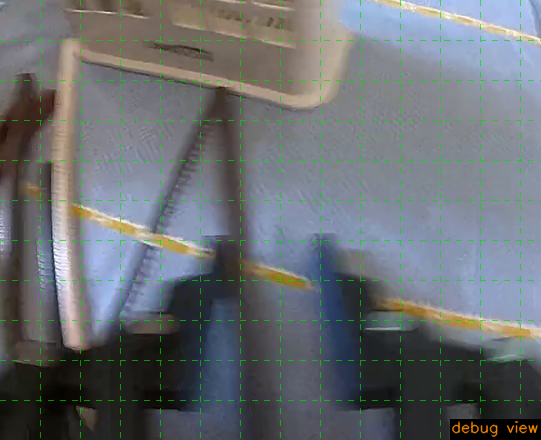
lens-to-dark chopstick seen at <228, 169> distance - 6 inches
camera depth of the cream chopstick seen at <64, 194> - 6 inches
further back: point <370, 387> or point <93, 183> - point <93, 183>
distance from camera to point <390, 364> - 3 inches
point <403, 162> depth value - 6 inches
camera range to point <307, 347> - 5 inches
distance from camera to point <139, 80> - 7 inches
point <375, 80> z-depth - 6 inches
